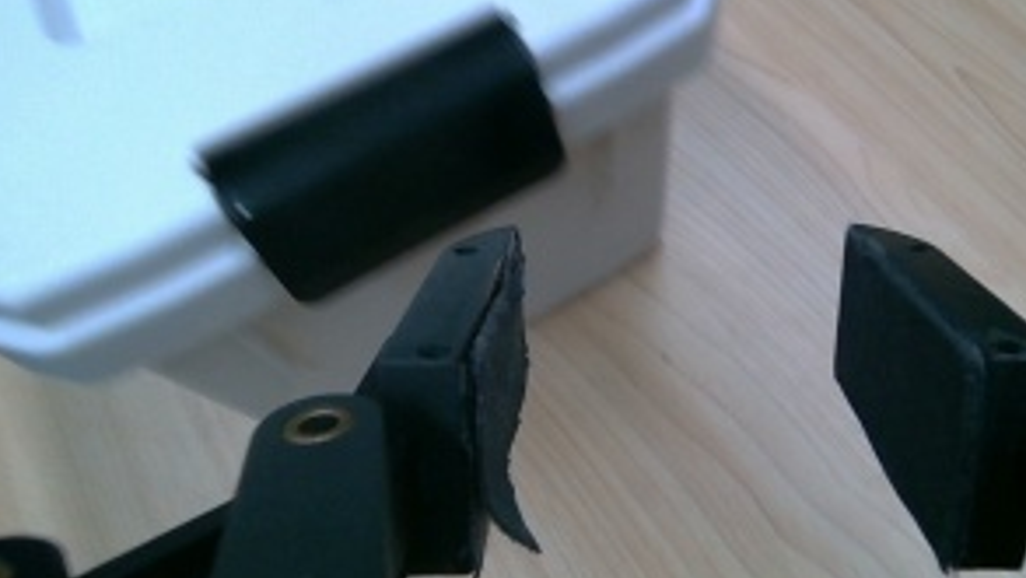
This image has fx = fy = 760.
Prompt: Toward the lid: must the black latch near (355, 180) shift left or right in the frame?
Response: left

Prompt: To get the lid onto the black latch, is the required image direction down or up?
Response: down

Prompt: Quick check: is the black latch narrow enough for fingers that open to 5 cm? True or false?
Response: true

